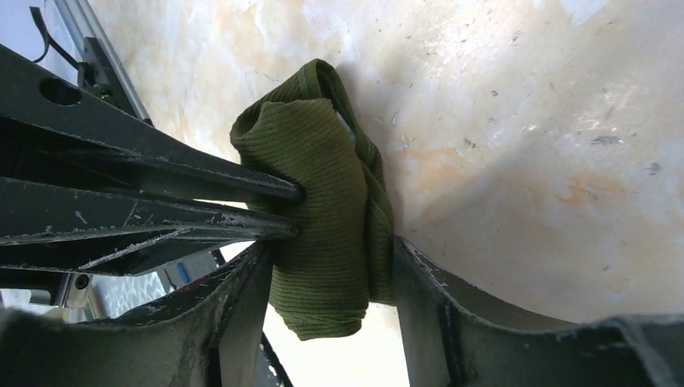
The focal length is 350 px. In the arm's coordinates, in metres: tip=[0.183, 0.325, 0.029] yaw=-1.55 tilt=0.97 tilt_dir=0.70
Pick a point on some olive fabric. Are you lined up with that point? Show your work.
Olive fabric: at (300, 141)
Spot straight below the gripper: (363, 233)
Offset right in the picture ≈ 0.002 m
Offset up in the picture ≈ 0.044 m
Picture right, in the arm's axes = (cos(yaw), sin(yaw)) = (cos(-1.55), sin(-1.55)) = (0.021, -1.000)
Picture up, in the arm's axes = (-sin(yaw), cos(yaw)) = (1.000, 0.021)
Move = offset right * picture right + offset up * picture up = 0.002 * (0.021, -1.000) + 0.044 * (1.000, 0.021) = (0.044, -0.001) m
Goal = tip + move = (0.183, 0.325) + (0.044, -0.001) = (0.227, 0.324) m
Distance to move = sqrt(0.044^2 + (-0.001)^2) = 0.044 m
Lined up (within 0.02 m)? 0.044 >= 0.02, so no
